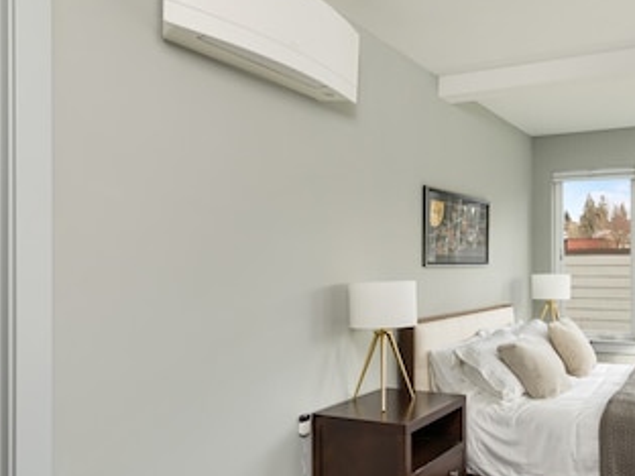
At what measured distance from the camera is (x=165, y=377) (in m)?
2.19

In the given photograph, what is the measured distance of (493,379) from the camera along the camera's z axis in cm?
317

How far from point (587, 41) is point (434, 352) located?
74.1 inches

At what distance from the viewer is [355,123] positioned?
3184 millimetres

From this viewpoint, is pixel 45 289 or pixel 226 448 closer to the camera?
pixel 45 289

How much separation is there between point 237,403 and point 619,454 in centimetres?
173

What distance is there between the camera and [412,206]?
3.65 metres

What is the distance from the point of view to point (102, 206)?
204 cm

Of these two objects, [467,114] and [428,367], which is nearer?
[428,367]

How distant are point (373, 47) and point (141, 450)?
2.26 meters

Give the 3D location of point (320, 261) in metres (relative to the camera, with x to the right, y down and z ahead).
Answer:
(0.03, 0.11, 2.92)

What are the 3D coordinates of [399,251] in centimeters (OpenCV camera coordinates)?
(47, 8, 350)

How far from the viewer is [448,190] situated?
4.08 meters

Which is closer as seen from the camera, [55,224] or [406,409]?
[55,224]

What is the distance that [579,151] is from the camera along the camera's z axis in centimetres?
534

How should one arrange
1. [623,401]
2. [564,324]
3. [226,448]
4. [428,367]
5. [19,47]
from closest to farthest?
[19,47], [226,448], [623,401], [428,367], [564,324]

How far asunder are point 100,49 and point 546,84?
8.38 ft

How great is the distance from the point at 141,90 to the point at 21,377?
94cm

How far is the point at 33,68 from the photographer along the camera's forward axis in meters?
1.87

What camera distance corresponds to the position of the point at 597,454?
2.72m

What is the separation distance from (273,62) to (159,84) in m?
0.43

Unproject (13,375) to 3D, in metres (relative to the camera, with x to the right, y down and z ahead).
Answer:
(-0.77, 0.36, 1.77)

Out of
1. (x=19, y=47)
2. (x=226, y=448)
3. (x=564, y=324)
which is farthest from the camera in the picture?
(x=564, y=324)
